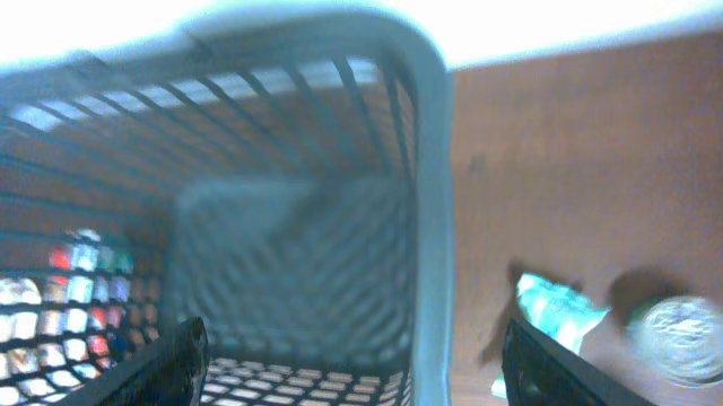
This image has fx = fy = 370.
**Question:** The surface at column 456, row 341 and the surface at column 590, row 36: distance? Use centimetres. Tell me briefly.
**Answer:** My estimate is 39.5 cm.

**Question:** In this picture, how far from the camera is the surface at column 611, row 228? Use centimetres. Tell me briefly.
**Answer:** Around 39.6 cm.

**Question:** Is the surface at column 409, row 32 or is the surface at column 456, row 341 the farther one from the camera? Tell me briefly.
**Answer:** Probably the surface at column 456, row 341.

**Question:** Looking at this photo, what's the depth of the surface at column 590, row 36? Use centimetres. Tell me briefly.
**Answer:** The depth is 43.6 cm.

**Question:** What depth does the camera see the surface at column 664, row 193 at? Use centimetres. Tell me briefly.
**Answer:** The camera is 38.8 cm from the surface at column 664, row 193.

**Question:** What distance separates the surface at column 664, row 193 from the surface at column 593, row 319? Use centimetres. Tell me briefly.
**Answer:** Roughly 16.3 cm in a straight line.

